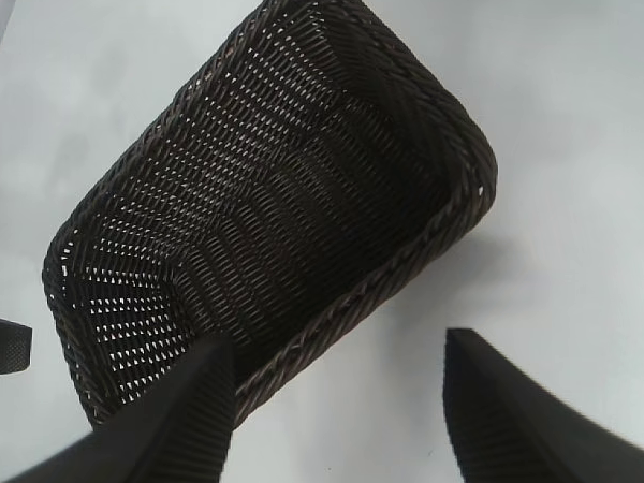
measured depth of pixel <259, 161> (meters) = 0.387
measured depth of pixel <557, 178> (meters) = 0.317
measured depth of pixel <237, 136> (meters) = 0.367
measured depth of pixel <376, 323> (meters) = 0.347
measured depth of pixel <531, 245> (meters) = 0.316
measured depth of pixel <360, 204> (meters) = 0.361
